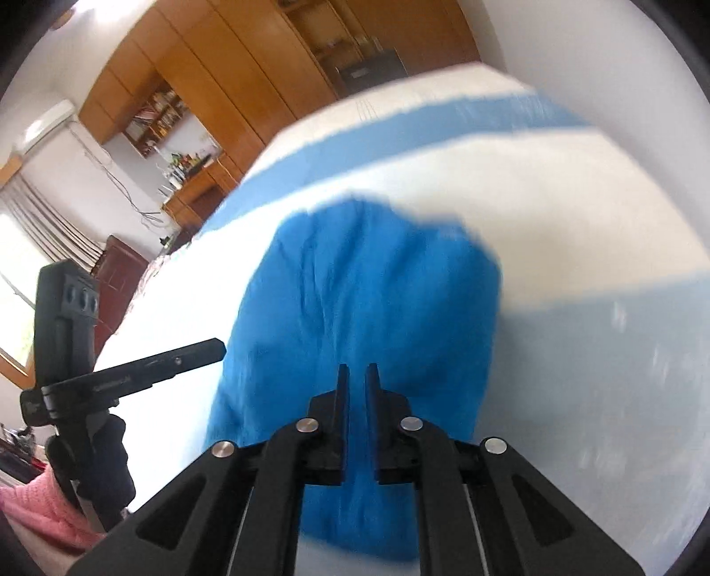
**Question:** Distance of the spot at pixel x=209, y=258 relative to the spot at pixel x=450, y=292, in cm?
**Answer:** 56.9 cm or so.

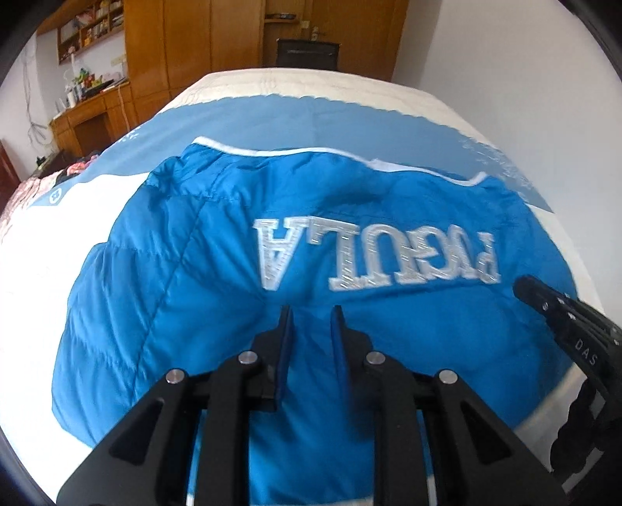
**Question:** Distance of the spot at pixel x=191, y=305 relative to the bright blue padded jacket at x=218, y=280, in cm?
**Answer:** 2.5 cm or so.

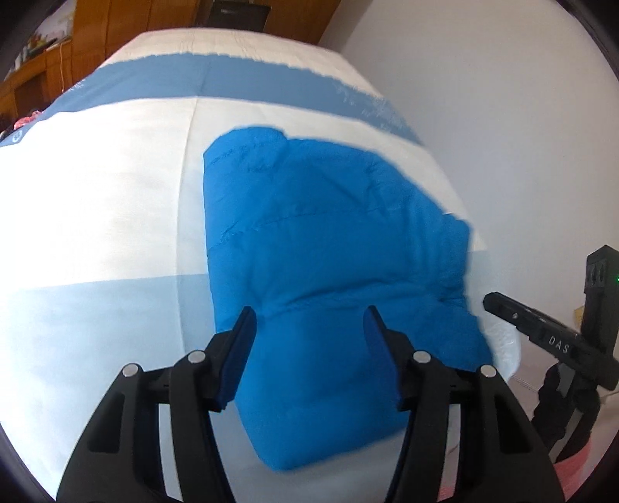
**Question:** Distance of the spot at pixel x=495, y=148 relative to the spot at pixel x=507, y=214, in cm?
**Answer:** 19.0 cm or so.

